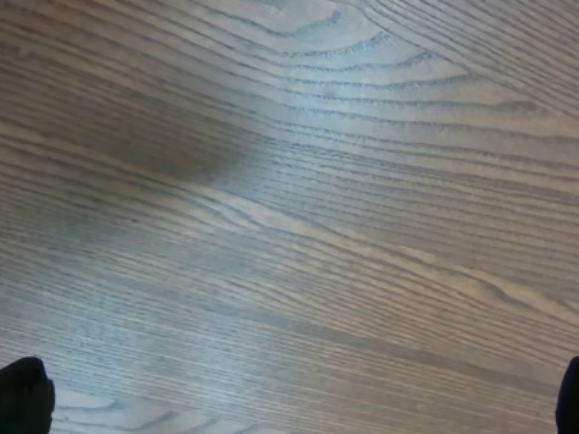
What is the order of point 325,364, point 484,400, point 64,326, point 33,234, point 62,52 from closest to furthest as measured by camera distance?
point 62,52 < point 33,234 < point 64,326 < point 325,364 < point 484,400

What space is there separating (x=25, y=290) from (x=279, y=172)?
171 millimetres

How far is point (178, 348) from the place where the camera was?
31.4 centimetres

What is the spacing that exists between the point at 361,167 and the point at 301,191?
4.1 centimetres

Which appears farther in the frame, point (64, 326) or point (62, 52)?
point (64, 326)

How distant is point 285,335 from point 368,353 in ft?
0.219

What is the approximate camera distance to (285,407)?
0.346 m

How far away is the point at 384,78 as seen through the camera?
0.932ft

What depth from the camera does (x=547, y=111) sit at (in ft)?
1.023

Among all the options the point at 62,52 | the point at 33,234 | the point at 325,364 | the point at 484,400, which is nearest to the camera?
the point at 62,52

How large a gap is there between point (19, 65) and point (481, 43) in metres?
0.265

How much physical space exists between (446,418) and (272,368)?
0.159 m

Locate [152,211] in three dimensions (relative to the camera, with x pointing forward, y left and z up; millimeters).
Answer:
(281, 83, 3)

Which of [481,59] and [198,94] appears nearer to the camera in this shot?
[198,94]

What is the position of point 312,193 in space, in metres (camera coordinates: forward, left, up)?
(0.298, -0.014, 0.014)

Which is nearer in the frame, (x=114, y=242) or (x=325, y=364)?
(x=114, y=242)

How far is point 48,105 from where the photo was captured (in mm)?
253

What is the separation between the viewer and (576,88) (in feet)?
1.019

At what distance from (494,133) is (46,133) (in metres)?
0.274

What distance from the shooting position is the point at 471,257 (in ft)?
1.102

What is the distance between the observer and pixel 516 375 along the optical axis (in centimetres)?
38.0

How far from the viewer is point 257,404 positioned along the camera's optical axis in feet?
1.116

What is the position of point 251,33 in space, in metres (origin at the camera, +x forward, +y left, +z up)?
(0.262, 0.021, 0.102)
